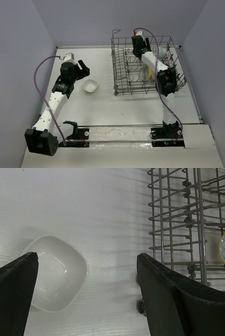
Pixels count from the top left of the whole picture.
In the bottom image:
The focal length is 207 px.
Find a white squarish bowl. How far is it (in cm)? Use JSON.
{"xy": [55, 273], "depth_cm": 34.3}
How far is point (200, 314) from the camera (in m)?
0.06
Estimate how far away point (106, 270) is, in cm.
38.7
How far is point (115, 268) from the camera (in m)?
0.40
